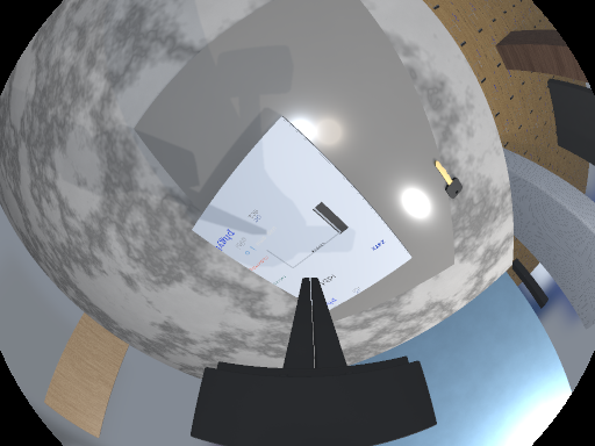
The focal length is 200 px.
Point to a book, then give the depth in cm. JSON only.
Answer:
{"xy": [300, 220], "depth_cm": 17.3}

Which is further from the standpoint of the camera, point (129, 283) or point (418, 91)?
point (129, 283)

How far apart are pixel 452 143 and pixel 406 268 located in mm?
160

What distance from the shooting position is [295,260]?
0.651 ft

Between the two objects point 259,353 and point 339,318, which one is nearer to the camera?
point 339,318

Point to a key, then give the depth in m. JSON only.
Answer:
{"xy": [452, 184], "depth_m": 0.160}

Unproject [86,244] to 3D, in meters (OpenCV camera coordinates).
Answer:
(-0.375, 0.038, 0.214)

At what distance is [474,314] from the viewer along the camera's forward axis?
0.342 m

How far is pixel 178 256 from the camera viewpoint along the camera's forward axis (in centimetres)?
21.7

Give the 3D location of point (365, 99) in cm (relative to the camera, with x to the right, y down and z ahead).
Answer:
(5.2, -9.5, 12.9)

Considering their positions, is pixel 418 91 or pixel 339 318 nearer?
pixel 418 91

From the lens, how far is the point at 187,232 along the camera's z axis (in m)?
0.198

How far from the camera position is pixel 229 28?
9.5 centimetres

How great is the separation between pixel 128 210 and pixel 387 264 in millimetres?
309

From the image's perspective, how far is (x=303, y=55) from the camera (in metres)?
0.111

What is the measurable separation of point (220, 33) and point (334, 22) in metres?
0.087

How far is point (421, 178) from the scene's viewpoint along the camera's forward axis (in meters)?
0.162

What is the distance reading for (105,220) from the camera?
0.188 metres

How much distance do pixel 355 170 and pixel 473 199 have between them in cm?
16.2
